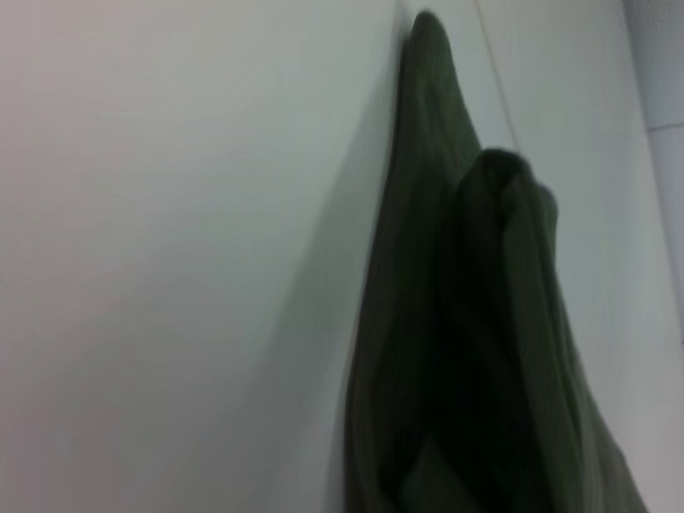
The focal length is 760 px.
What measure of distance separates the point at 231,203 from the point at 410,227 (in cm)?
8.3

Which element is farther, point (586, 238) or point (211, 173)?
point (586, 238)

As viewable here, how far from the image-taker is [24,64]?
0.361 feet

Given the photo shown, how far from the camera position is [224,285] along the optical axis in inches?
5.78

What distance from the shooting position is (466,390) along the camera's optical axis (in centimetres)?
22.5

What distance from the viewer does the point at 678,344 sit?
41.83 inches

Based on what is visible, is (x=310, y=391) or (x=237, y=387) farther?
(x=310, y=391)

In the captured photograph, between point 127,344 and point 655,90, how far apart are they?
93.0 cm

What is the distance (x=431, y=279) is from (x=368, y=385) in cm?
5.6

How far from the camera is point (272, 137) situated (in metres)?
0.168

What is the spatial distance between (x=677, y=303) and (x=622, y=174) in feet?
1.580

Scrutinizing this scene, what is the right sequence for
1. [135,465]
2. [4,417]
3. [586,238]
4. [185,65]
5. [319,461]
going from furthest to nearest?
[586,238]
[319,461]
[185,65]
[135,465]
[4,417]

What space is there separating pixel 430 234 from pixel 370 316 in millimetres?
49

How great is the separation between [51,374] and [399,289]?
0.387 ft

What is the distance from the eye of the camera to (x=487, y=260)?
234mm

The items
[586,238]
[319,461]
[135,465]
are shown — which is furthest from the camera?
[586,238]

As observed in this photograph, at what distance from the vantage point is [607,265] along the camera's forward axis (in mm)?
576

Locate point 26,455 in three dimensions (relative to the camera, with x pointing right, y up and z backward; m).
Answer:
(-0.042, -0.027, -0.104)

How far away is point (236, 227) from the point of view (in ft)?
0.499

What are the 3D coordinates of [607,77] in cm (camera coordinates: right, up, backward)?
(23.6, 15.9, -67.8)

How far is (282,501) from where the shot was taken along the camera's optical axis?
0.157 meters

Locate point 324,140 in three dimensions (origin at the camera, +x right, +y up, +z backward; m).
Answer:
(-0.004, 0.029, -0.191)
